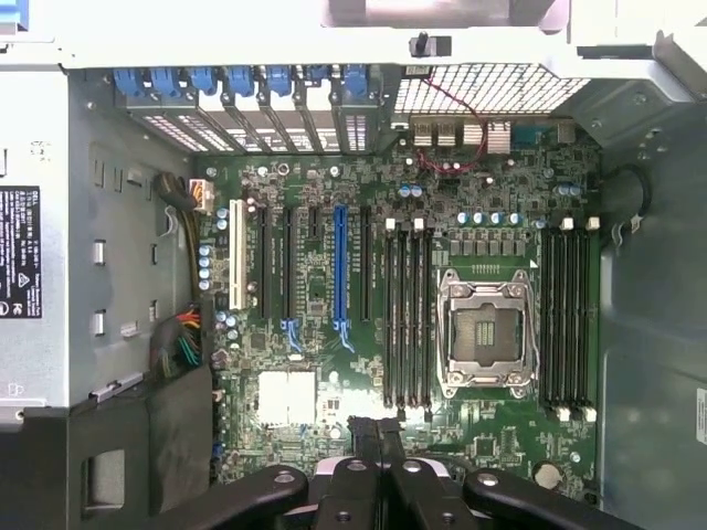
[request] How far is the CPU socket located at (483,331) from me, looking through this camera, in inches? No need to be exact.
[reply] 14
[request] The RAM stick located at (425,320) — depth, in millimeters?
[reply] 349
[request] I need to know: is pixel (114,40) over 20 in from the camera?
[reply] no
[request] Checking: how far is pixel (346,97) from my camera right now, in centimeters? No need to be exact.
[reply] 24
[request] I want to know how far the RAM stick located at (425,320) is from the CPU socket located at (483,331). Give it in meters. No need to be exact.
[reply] 0.05
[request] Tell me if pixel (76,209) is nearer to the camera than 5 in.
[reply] no
